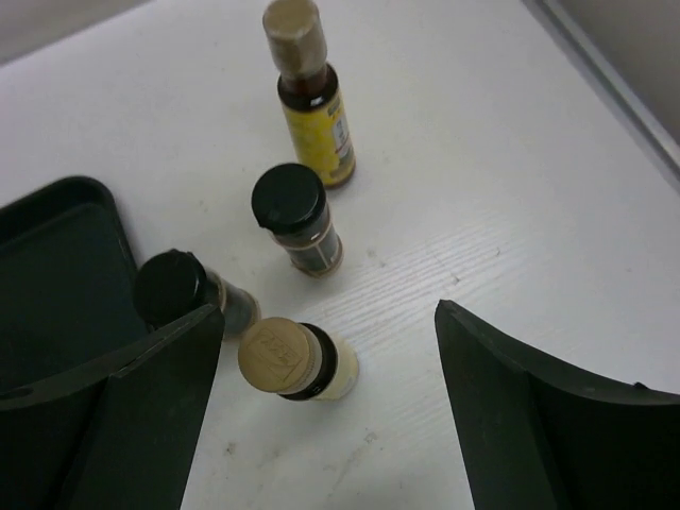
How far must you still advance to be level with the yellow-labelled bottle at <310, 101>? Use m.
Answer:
0.141
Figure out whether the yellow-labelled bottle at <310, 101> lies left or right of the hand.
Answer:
left
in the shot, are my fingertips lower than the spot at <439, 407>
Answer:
no
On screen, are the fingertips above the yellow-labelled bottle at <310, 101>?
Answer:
no
